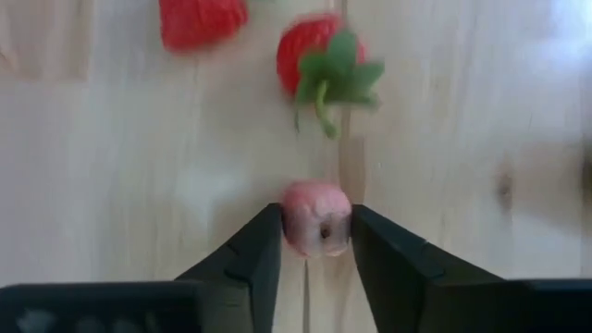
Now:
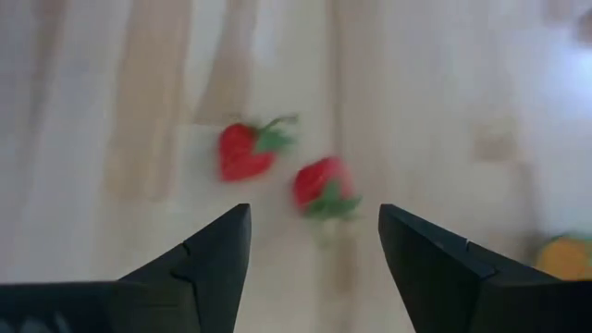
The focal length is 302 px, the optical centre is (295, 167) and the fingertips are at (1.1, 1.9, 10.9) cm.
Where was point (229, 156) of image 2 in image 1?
[174, 8]
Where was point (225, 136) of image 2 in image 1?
out of view
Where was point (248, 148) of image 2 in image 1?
out of view
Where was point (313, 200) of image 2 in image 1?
[309, 65]
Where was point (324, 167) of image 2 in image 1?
[326, 21]
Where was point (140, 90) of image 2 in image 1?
out of view
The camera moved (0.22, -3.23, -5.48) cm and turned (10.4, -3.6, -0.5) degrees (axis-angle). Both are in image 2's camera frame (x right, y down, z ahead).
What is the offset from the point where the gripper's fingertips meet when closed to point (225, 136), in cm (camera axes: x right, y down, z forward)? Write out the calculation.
Match in image 1: out of view, so can't triangulate
Estimated depth ≈ 16.8 cm
Right of the camera = (x − centre x) × depth ÷ focal length = (225 − 295) × 16.8 ÷ 302 = -3.9 cm
Down from the camera = (y − centre y) × depth ÷ focal length = (136 − 167) × 16.8 ÷ 302 = -1.7 cm
Offset = (right, down, depth) − fingertips = (-3.9, -1.7, 16.8) − (1.1, 1.9, 10.9) = (-5.0, -3.6, 5.9) cm
Is that point where the fingertips would close? no
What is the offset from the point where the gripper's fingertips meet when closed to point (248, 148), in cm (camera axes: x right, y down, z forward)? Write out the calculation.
Match in image 1: out of view, so can't triangulate
Estimated depth ≈ 16.5 cm
Right of the camera = (x − centre x) × depth ÷ focal length = (248 − 295) × 16.5 ÷ 302 = -2.6 cm
Down from the camera = (y − centre y) × depth ÷ focal length = (148 − 167) × 16.5 ÷ 302 = -1.0 cm
Offset = (right, down, depth) − fingertips = (-2.6, -1.0, 16.5) − (1.1, 1.9, 10.9) = (-3.7, -2.9, 5.6) cm
Is that point where the fingertips would close? no
